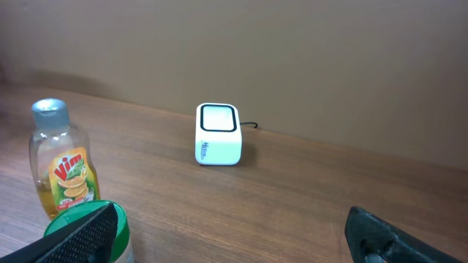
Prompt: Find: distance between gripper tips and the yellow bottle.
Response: 0.258 m.

